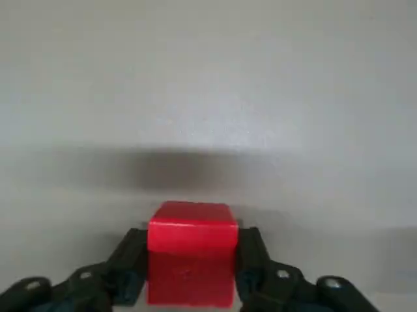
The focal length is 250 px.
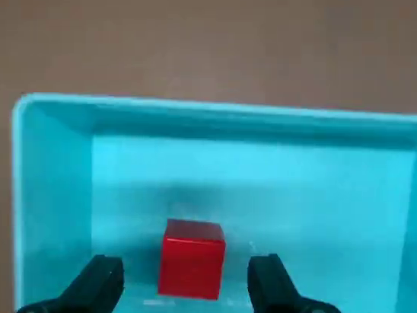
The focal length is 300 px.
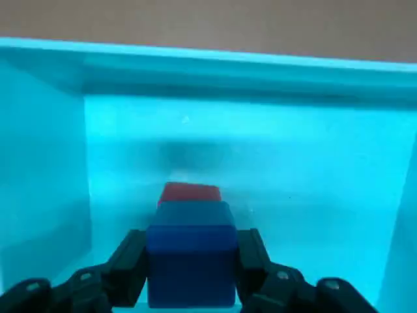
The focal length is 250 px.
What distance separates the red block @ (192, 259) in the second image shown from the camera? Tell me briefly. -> 20.1 cm, roughly.
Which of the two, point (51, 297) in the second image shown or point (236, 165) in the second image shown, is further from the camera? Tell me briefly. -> That would be point (236, 165) in the second image shown.
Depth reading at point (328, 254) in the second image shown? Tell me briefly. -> Maybe 28.1 cm.
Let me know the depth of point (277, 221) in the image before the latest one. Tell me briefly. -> That's 27.7 cm.
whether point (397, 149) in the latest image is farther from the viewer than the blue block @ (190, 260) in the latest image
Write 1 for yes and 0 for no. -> 1
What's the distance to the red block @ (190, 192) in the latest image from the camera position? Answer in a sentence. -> The camera is 20.6 cm from the red block @ (190, 192) in the latest image.
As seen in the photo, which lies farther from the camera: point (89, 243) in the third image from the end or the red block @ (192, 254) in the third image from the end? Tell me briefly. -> Probably point (89, 243) in the third image from the end.
